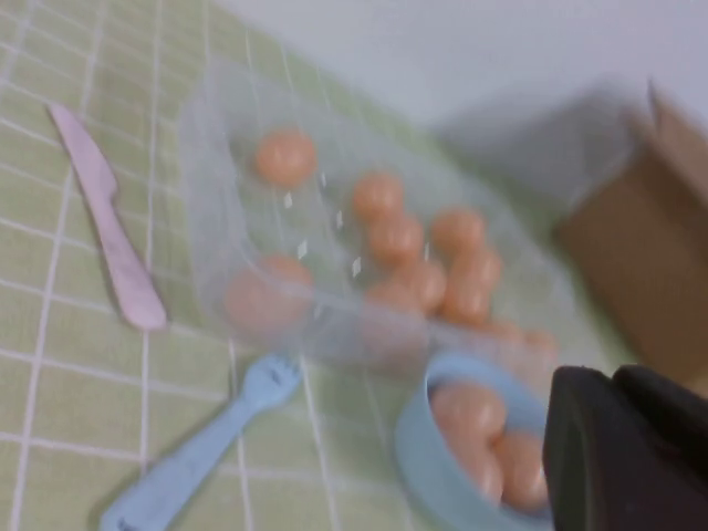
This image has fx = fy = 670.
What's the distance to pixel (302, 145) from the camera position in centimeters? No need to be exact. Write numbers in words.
fifty-one centimetres
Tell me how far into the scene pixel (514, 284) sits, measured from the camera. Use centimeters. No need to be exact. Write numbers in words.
sixty-two centimetres
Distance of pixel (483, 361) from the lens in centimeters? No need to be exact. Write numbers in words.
forty-two centimetres
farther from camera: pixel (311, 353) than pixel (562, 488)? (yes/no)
yes
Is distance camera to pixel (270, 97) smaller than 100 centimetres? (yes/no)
yes
